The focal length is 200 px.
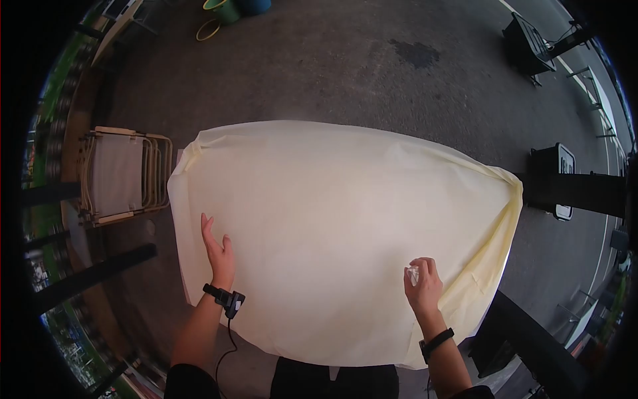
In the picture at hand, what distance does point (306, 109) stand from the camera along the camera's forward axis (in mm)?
1038

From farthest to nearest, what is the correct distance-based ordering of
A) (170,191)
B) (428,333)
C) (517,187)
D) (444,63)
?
1. (444,63)
2. (170,191)
3. (517,187)
4. (428,333)

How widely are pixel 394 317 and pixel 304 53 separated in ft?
4.502

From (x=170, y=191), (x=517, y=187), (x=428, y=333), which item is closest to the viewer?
(x=428, y=333)

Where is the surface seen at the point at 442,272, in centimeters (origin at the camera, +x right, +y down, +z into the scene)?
(32.8, 20.3, 51.7)

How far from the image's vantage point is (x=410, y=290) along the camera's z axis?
1.334 feet

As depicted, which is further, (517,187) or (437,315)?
(517,187)

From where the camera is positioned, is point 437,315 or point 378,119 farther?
point 378,119

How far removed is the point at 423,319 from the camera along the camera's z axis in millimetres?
360

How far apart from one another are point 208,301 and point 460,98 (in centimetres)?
153.3

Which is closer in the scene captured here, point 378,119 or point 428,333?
point 428,333

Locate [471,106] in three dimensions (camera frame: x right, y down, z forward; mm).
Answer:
(906, -634, 977)

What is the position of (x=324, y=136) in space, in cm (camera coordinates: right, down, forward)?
(-1.5, -15.2, 44.0)

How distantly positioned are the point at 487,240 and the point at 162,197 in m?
1.837

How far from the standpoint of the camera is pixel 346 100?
1.023 m

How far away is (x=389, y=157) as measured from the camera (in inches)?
17.39

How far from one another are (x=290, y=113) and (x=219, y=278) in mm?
948

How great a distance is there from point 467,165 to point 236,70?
4.603 ft

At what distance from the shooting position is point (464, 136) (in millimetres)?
1008

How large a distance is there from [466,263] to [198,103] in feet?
5.578

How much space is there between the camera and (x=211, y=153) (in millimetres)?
490

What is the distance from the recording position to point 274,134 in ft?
1.475

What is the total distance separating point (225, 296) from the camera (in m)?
0.363
